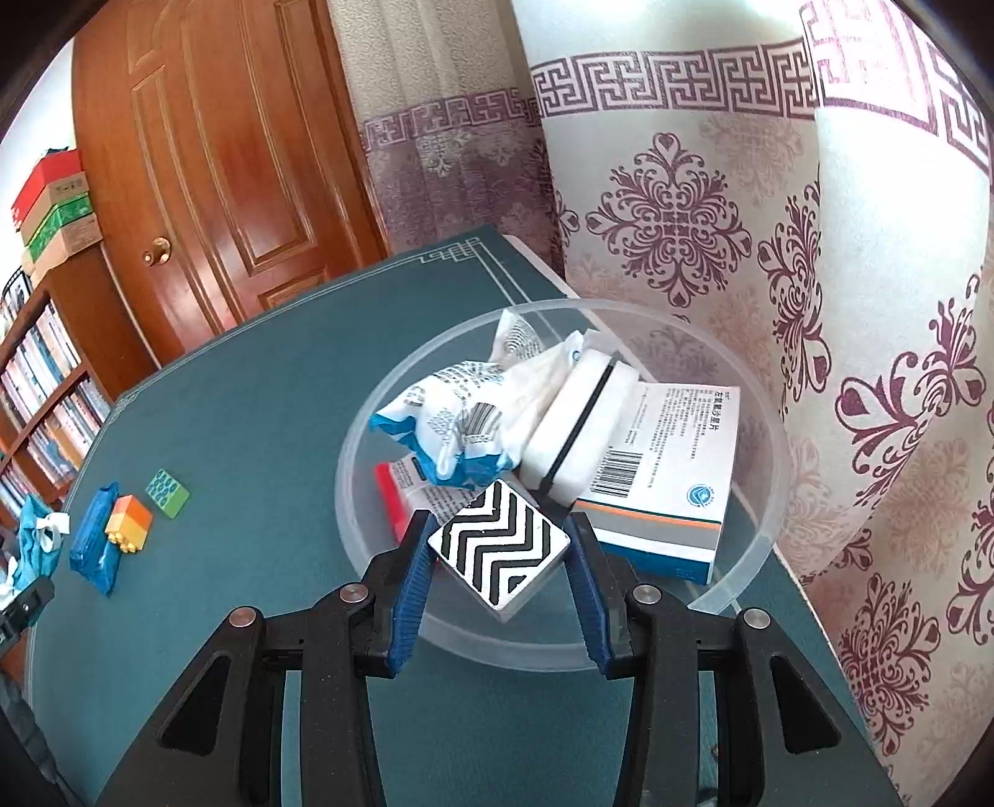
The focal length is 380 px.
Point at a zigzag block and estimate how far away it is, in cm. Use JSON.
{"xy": [500, 549], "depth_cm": 9.9}
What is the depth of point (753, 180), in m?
0.17
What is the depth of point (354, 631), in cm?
6.8
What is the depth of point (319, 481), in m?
0.23
